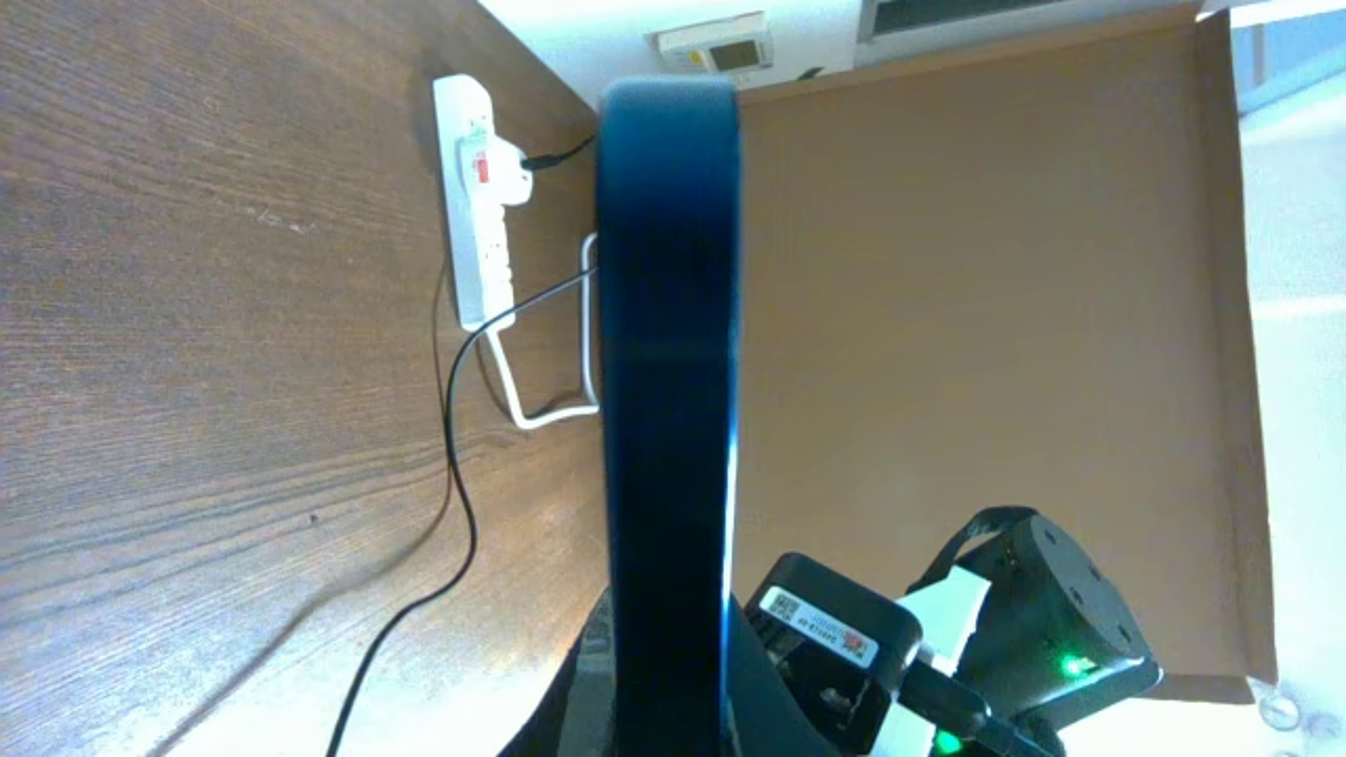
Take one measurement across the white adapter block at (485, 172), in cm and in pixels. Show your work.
Real span ≈ 19.3 cm
Edge pixels: (475, 80), (501, 312)
Span in pixels = sqrt((501 - 475)^2 + (312 - 80)^2) = 233 px
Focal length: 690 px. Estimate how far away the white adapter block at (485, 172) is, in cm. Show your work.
Distance = focal length * real span / span in pixels = 690 * 19.3 / 233 = 57.2 cm
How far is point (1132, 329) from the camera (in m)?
0.859
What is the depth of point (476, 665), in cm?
53.7
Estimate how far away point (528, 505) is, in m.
0.654
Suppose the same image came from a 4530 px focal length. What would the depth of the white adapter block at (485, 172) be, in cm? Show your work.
Distance = focal length * real span / span in pixels = 4530 * 19.3 / 233 = 375.2 cm
